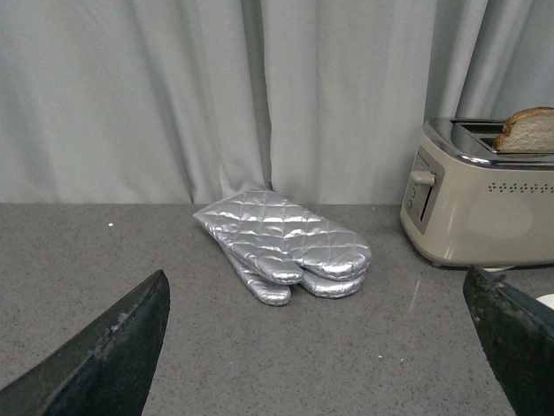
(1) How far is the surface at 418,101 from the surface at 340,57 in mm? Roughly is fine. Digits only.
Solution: 147
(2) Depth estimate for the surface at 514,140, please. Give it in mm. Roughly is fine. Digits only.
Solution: 457
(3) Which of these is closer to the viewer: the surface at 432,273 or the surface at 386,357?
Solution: surface at 386,357
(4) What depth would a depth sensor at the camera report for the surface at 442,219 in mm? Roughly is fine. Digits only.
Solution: 490
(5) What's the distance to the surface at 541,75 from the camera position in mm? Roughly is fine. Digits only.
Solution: 585
